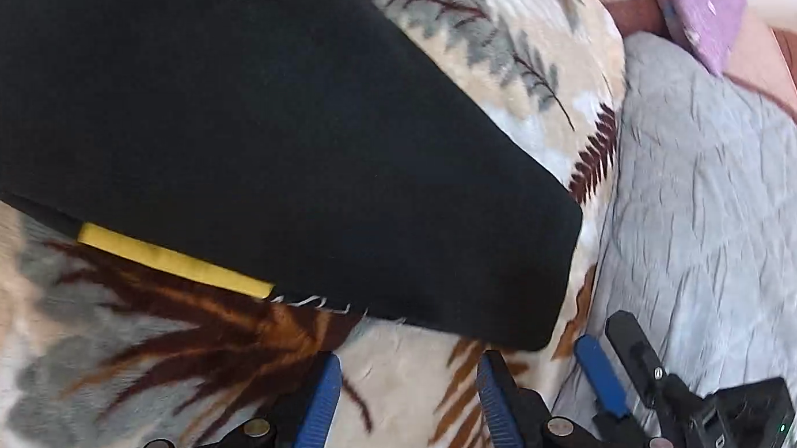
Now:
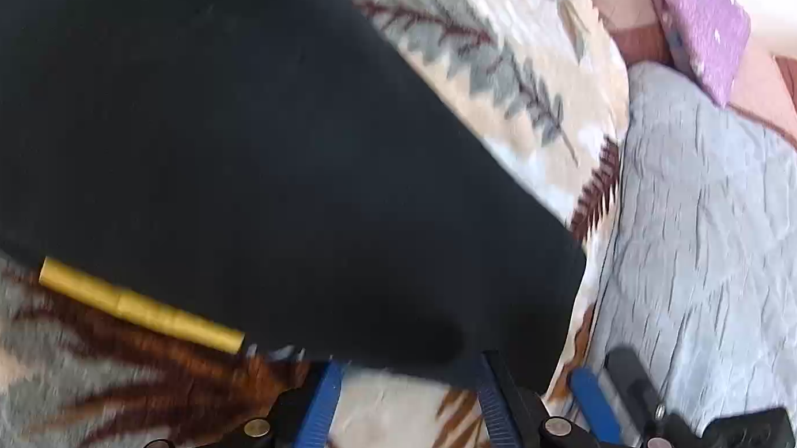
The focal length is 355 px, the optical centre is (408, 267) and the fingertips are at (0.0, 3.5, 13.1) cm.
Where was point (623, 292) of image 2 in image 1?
[623, 253]
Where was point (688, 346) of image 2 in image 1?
[687, 306]
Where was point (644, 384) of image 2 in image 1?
[644, 347]
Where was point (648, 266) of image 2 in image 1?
[646, 228]
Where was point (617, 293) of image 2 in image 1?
[616, 254]
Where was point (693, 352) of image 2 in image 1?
[692, 312]
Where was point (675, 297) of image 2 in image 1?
[673, 258]
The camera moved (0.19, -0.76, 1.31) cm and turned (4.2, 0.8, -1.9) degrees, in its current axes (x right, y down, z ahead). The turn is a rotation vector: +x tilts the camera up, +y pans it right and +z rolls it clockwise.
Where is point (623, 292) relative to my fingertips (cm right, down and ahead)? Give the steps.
In image 1: (623, 253)
Lens distortion: too large to triangulate
Estimated depth ~ 28.3 cm
Right of the camera ~ 19.9 cm
Down from the camera ~ 2.4 cm
Offset = (right, down, depth) - fingertips = (19.9, 2.4, 28.3) - (0.0, 3.5, 13.1) = (19.9, -1.1, 15.2) cm
Between the fingers? no
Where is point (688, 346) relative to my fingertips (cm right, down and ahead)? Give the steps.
In image 1: (687, 306)
Lens distortion: too large to triangulate
Estimated depth ~ 23.0 cm
Right of the camera ~ 24.2 cm
Down from the camera ~ 6.9 cm
Offset = (right, down, depth) - fingertips = (24.2, 6.9, 23.0) - (0.0, 3.5, 13.1) = (24.2, 3.4, 9.9) cm
Between the fingers? no
